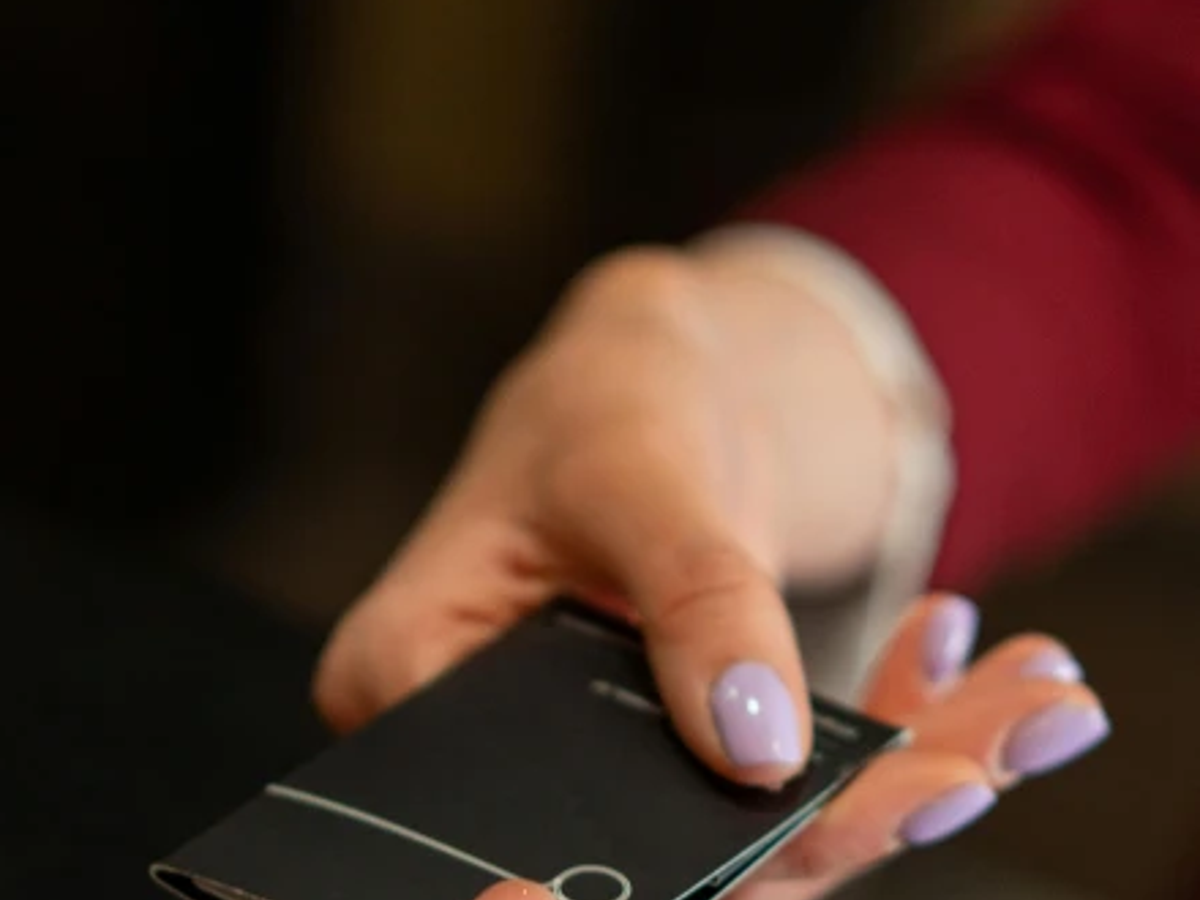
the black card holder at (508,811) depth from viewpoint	47.5 cm
